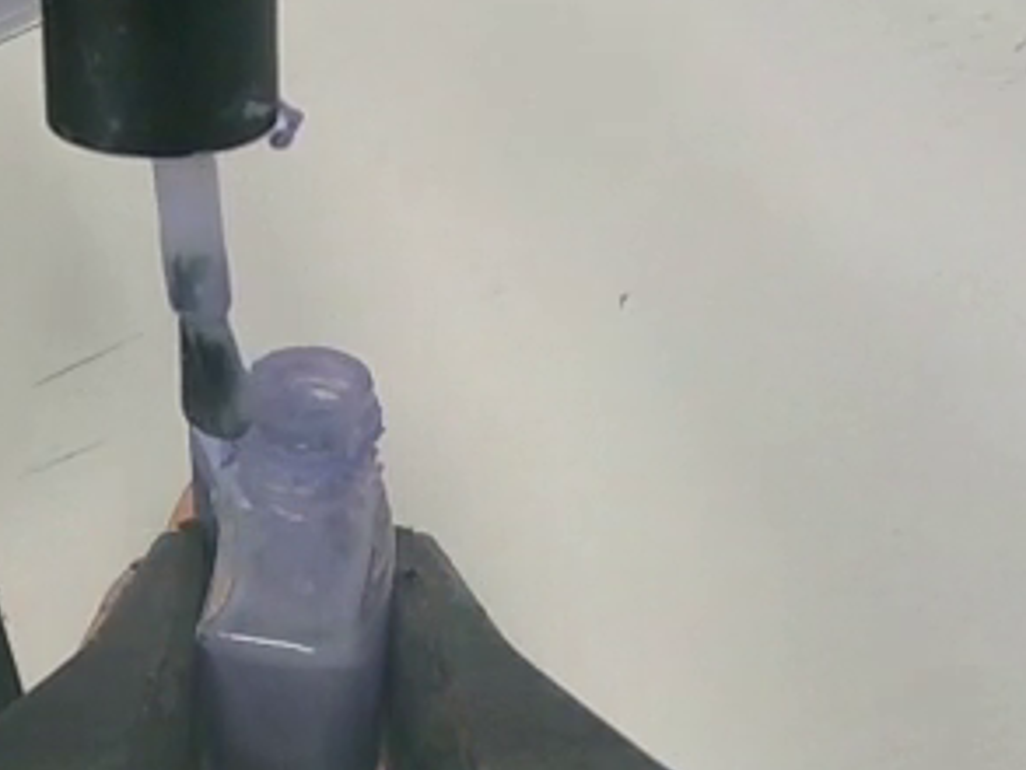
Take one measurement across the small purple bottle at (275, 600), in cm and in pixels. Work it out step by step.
Real size: about 1.5 cm
Edges: (208, 595), (386, 609)
Size in pixels = sqrt((386 - 208)^2 + (609 - 595)^2) = 179 px
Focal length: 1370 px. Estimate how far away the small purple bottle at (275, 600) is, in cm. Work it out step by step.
Distance = focal length * real size / size in pixels = 1370 * 1.5 / 179 = 11.5 cm
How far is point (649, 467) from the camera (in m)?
0.500
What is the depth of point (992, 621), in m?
0.448
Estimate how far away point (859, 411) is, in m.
0.496
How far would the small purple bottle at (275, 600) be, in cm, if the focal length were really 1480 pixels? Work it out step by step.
Distance = focal length * real size / size in pixels = 1480 * 1.5 / 179 = 12.4 cm
